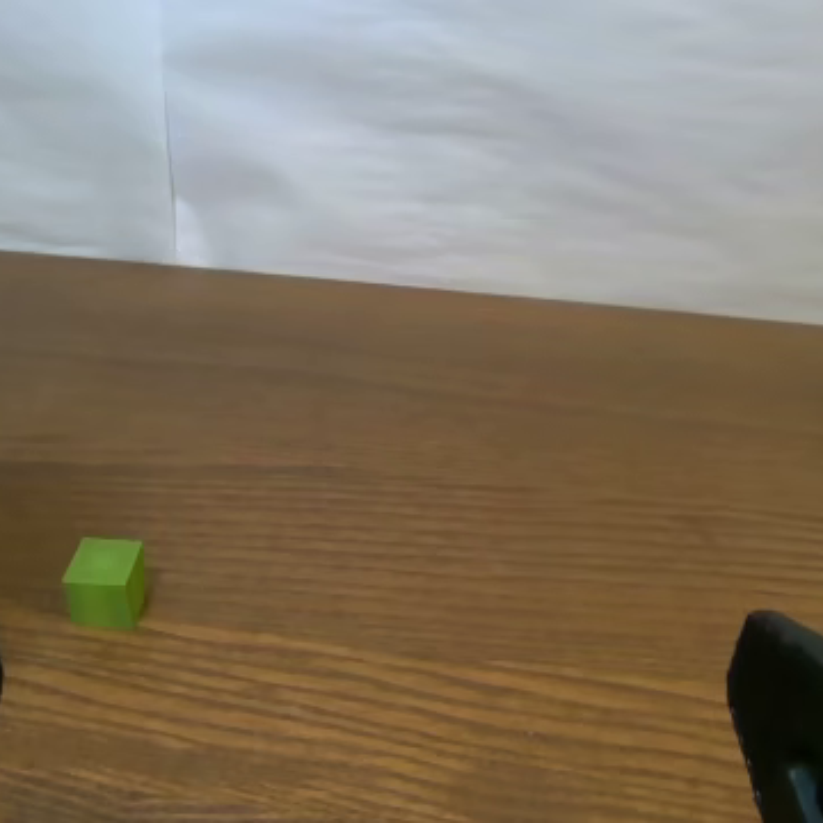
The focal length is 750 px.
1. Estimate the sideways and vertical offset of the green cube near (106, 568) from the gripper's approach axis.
110 mm left, then 129 mm down
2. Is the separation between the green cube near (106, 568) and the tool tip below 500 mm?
yes
